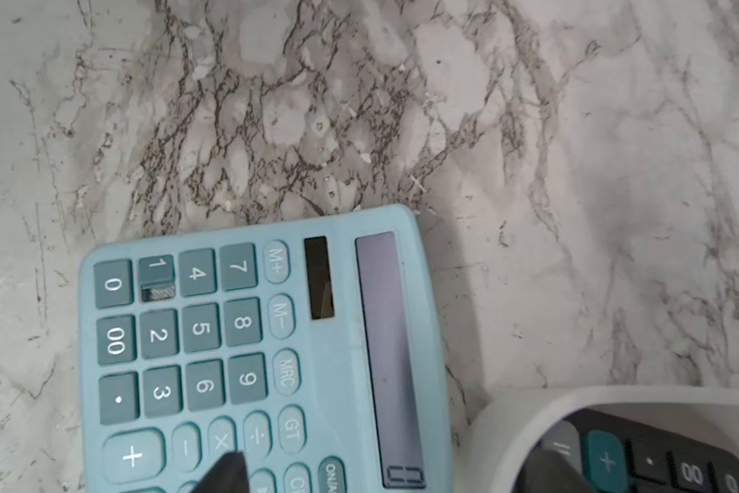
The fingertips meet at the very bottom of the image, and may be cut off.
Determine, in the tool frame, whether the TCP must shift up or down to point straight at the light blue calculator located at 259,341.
down

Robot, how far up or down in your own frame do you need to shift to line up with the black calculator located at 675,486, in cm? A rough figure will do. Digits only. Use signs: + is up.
-8

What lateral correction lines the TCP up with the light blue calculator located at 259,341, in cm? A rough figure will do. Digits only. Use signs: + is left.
5

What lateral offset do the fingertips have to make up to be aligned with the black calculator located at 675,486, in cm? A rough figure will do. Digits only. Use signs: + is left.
-12

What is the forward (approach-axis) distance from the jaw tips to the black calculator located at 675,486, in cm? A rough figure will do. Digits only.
5

